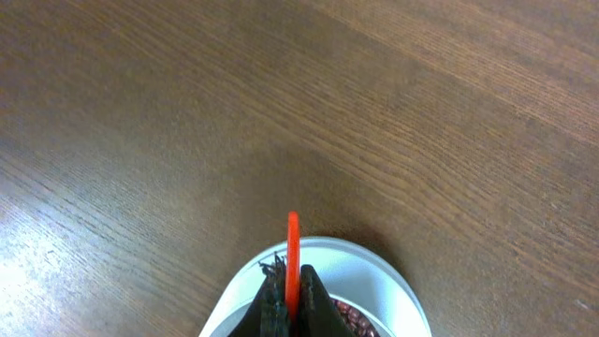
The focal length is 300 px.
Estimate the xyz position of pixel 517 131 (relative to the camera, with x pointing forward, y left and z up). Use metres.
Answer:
(0.225, -0.164, 0.027)

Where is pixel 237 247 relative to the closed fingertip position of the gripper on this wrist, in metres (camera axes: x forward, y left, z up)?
(0.148, 0.047, -0.029)

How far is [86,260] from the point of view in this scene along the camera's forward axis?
25.8cm

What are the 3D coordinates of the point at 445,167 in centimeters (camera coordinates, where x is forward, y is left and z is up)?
(22.8, -11.3, 0.0)

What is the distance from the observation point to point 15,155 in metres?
0.278

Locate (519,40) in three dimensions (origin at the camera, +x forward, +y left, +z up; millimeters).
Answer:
(231, -172, 98)

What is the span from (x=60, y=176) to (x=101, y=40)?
13.0 centimetres

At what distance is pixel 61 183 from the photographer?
26.9 centimetres

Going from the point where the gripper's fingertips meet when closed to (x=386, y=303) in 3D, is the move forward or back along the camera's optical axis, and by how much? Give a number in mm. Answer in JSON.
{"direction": "forward", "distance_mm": 91}

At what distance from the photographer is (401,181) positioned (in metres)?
0.231

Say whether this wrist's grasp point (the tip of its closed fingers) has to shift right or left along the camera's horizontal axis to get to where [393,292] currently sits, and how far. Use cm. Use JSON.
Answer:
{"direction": "right", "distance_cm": 6.0}

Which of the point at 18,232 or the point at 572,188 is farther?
the point at 18,232

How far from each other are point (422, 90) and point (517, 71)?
0.233 feet

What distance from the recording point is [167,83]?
0.871 ft

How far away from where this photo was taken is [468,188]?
8.85 inches

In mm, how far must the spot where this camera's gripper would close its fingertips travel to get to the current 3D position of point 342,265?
106

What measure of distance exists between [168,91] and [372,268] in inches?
8.60

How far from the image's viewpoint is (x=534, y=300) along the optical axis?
211 millimetres

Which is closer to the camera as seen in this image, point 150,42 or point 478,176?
point 478,176

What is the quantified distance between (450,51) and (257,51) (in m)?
0.156

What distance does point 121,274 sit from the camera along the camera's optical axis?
0.252 meters

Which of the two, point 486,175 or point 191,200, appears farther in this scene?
point 191,200

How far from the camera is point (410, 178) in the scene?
0.231 m

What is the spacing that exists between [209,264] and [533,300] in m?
0.240

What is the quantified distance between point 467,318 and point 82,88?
0.371 meters
